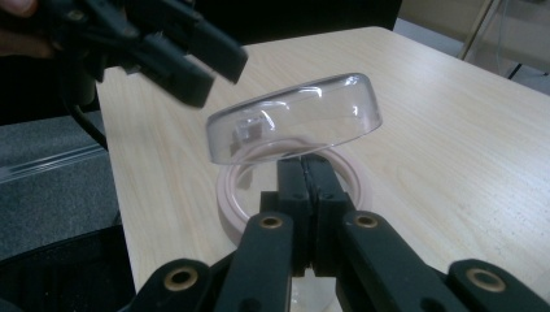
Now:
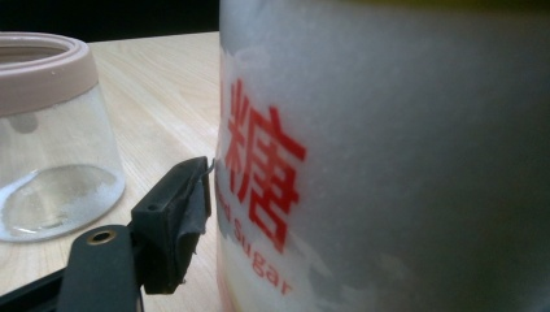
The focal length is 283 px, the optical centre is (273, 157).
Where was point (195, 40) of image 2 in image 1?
[321, 45]
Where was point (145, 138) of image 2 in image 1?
hidden
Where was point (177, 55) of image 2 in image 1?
[311, 67]
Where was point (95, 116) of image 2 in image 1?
hidden
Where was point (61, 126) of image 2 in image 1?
hidden
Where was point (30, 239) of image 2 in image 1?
out of view
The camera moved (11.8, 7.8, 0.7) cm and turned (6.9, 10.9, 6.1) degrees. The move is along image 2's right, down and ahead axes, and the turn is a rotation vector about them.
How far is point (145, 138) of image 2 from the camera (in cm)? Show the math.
In image 1: hidden, so can't triangulate
Estimated depth ≈ 25.1 cm
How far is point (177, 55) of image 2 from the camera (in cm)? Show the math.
In image 1: (311, 67)
Lens distortion: small
Corrected for the turn = (311, 67) rotated by (-6.9, -10.9, -6.1) degrees = (249, 103)
Shift in x = 249 - 177 = 72 px
Pixels from centre = 249 - 273 = -24 px
Depth = (focal length × move right - pixels from centre × move ahead) / shift = (283 × 11.8 - (-24) × 0.7) / 72 = (3339.4 - (-16.8)) / 72 = 3356.2 / 72 = 46.6 cm
